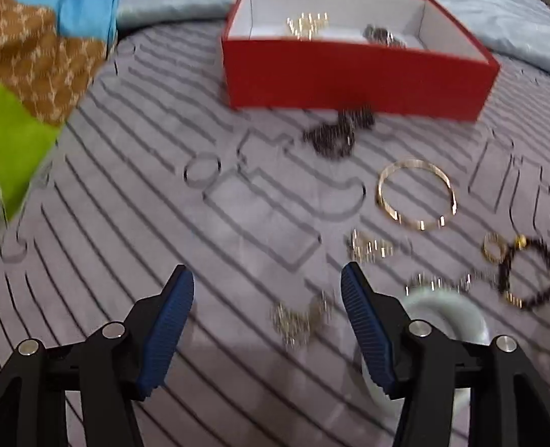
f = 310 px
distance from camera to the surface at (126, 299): 16.0 cm.
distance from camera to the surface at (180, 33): 32.3 cm.
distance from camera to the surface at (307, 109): 23.9 cm.
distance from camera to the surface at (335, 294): 16.5 cm.
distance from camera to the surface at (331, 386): 14.0 cm.
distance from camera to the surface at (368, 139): 22.3 cm.
